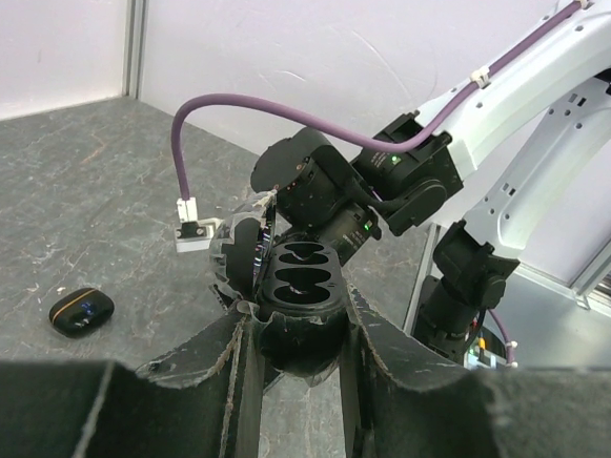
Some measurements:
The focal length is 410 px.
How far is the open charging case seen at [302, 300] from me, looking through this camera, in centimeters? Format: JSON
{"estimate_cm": 12.7}
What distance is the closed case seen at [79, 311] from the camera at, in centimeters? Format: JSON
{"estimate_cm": 38.8}
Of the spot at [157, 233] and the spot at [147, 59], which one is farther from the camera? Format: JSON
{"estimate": "spot at [147, 59]"}
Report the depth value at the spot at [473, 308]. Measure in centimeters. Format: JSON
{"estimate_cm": 50.5}
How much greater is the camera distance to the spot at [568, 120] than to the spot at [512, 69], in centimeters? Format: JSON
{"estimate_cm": 6.4}
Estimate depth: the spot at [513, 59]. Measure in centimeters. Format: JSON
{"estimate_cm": 34.1}
